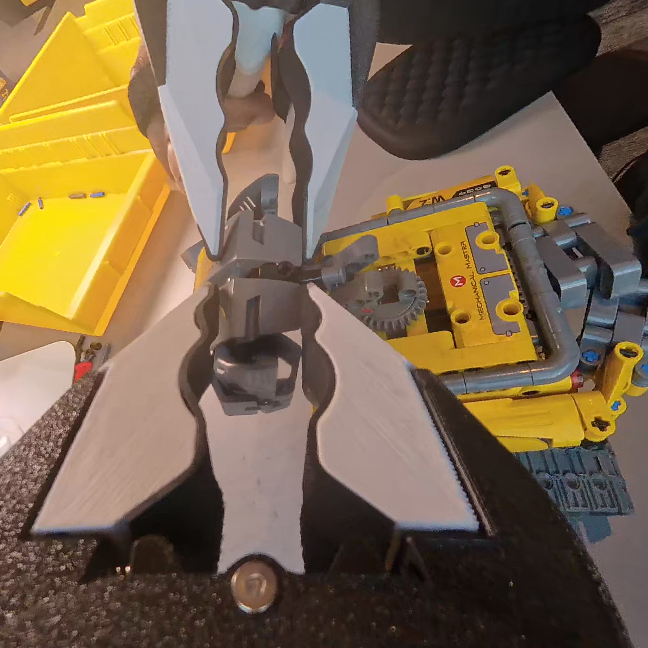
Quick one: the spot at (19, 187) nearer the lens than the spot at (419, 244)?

No.

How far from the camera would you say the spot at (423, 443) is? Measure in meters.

0.080

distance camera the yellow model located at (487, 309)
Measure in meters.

0.156

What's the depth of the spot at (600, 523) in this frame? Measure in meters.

0.215

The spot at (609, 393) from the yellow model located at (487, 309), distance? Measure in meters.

0.046

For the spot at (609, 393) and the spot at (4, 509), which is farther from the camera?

spot at (609, 393)

